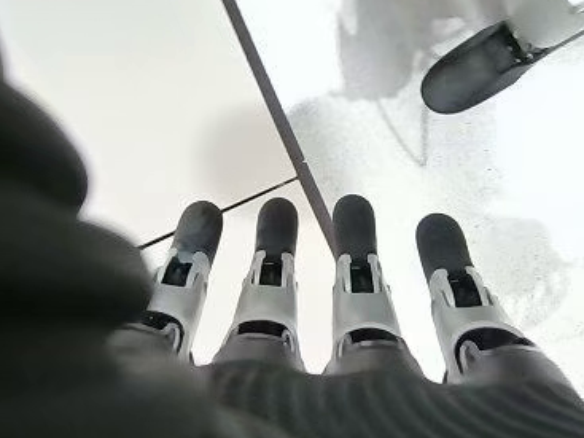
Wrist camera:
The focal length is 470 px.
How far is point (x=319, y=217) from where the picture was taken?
roughly 55.0cm
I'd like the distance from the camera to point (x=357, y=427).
roughly 6.1cm
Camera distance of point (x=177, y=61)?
roughly 41.3cm
